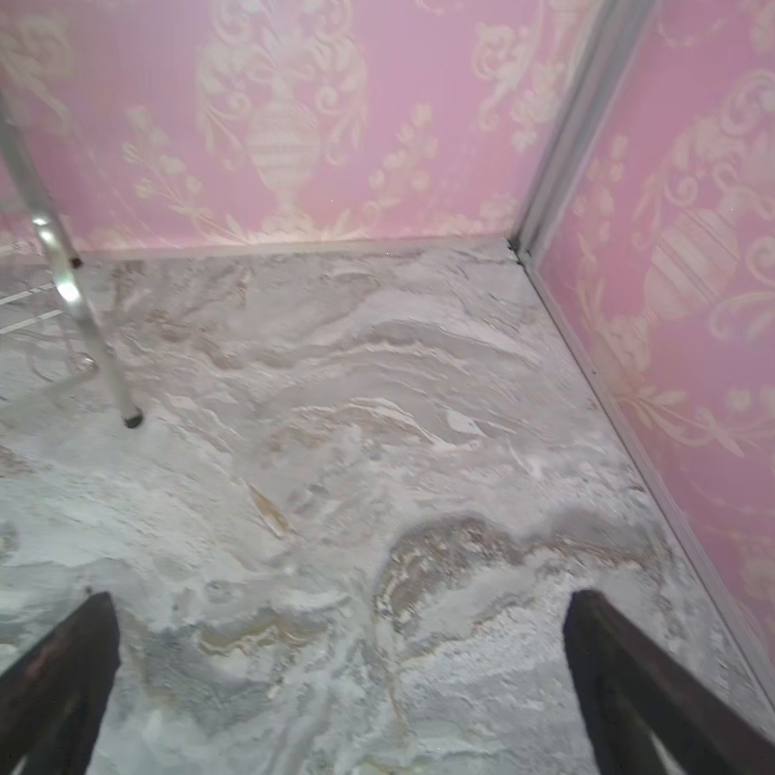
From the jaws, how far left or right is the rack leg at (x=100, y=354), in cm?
Should be 17.1 cm left.
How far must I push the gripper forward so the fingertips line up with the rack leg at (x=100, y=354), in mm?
240 mm forward.
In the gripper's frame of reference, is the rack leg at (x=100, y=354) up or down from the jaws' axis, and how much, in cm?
The gripper should go 6.2 cm down.
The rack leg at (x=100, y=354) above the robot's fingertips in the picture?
Yes.
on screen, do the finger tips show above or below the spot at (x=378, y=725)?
The finger tips appear above the spot at (x=378, y=725) in the image.
